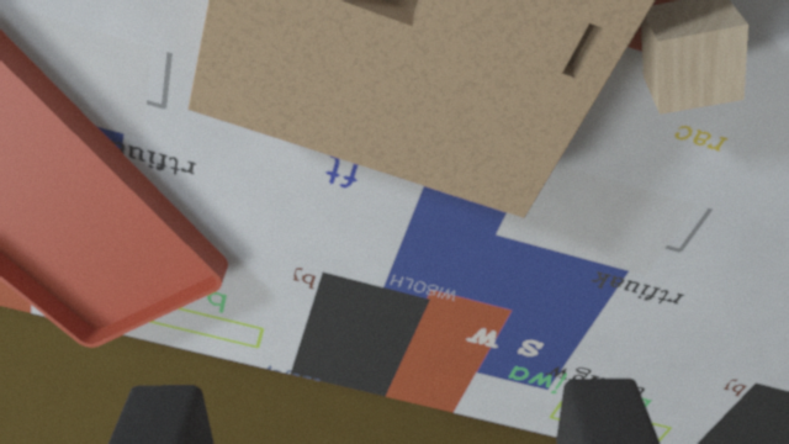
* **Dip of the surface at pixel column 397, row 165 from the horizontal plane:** 0 deg
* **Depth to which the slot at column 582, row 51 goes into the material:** 1.1 centimeters
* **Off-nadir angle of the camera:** 39 deg
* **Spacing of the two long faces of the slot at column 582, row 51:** 0.6 centimeters
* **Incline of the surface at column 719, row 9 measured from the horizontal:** 90 deg
